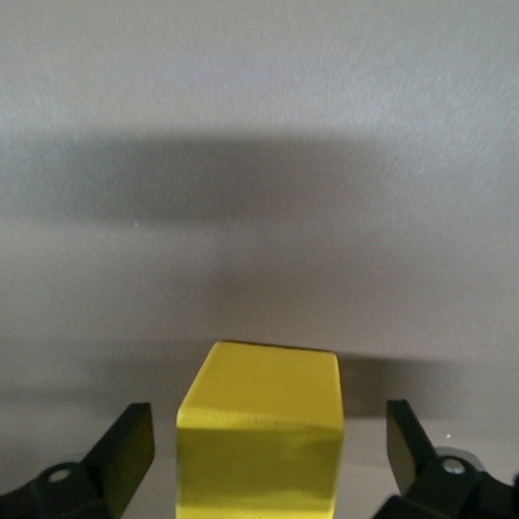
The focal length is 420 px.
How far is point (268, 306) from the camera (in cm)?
17.0
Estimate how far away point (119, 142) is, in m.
0.157
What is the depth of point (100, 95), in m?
0.153
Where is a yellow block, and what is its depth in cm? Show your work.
Location: (260, 415)
Endpoints: (177, 430), (342, 431)
Size in pixels = √((342 - 177)² + (431 - 430)²) = 165 px
True size ≈ 5.1 cm
Distance from the camera = focal length · true size / size in pixels = 420 · 5.1 / 165 = 13.0 cm
